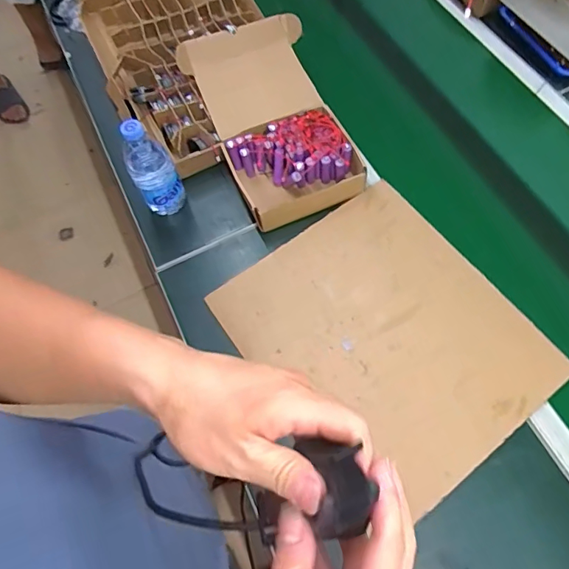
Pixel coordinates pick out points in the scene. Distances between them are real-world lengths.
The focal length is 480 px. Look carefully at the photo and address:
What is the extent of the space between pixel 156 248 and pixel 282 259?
261 mm

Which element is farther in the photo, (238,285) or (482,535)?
(238,285)

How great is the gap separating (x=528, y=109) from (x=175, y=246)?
1.02m

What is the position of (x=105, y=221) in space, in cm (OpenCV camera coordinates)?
(-70.9, -26.0, 196.7)

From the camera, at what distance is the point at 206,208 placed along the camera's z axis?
89.1 cm

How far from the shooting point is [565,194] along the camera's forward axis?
125.7cm

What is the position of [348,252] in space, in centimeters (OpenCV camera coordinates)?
(11.3, -5.8, 82.0)

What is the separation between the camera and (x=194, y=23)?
972 millimetres

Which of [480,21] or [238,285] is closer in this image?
[238,285]

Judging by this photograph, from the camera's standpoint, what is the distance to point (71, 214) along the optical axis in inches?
76.74

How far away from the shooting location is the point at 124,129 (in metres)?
0.71

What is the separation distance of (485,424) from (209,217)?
1.891ft

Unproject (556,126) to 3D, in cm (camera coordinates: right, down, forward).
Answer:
(72.4, -42.3, 118.8)

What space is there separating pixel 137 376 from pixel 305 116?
2.182 feet

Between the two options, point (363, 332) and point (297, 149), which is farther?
point (297, 149)

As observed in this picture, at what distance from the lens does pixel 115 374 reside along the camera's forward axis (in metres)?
0.30

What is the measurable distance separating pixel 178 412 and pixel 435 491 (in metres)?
0.50

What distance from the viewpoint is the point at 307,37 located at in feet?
5.38

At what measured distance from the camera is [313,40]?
1.65 meters

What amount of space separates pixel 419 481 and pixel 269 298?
355mm

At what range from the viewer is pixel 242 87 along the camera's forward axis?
95.5 cm

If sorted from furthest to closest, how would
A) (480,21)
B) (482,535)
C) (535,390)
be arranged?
(480,21), (535,390), (482,535)

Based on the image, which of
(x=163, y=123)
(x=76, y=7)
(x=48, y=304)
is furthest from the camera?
(x=76, y=7)
